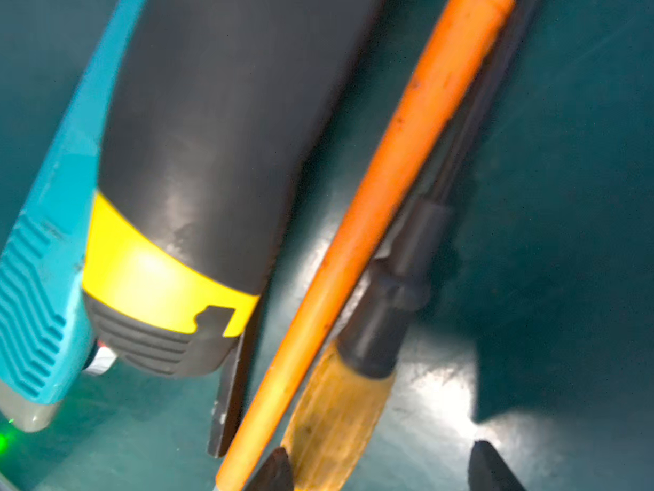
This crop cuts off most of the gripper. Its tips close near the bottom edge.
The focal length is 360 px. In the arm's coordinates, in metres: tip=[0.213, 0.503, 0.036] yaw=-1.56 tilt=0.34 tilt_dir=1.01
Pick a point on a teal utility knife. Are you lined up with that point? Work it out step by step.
Teal utility knife: at (34, 348)
Going straight down, the gripper lands at: (383, 427)
Offset right in the picture ≈ -0.101 m
Offset up in the picture ≈ 0.023 m
Picture right, in the arm's axes = (cos(yaw), sin(yaw)) = (cos(-1.56), sin(-1.56)) = (0.011, -1.000)
Picture up, in the arm's axes = (-sin(yaw), cos(yaw)) = (1.000, 0.011)
Move = offset right × picture right + offset up × picture up = -0.101 × (0.011, -1.000) + 0.023 × (1.000, 0.011) = (0.022, 0.101) m
New position = tip + move = (0.213, 0.503) + (0.022, 0.101) = (0.235, 0.604) m
Length of the move = √(0.022² + 0.101²) = 0.103 m
Lined up (within 0.02 m)? 0.103 ≥ 0.02, so no
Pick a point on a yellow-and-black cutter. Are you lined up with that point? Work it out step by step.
Yellow-and-black cutter: at (248, 38)
Going straight down, the gripper lands at: (383, 427)
Offset right in the picture ≈ -0.016 m
Offset up in the picture ≈ 0.092 m
Picture right, in the arm's axes = (cos(yaw), sin(yaw)) = (cos(-1.56), sin(-1.56)) = (0.011, -1.000)
Picture up, in the arm's axes = (-sin(yaw), cos(yaw)) = (1.000, 0.011)
Move = offset right × picture right + offset up × picture up = -0.016 × (0.011, -1.000) + 0.092 × (1.000, 0.011) = (0.092, 0.017) m
New position = tip + move = (0.213, 0.503) + (0.092, 0.017) = (0.305, 0.520) m
Length of the move = √(0.092² + 0.017²) = 0.094 m
Lined up (within 0.02 m)? 0.094 ≥ 0.02, so no
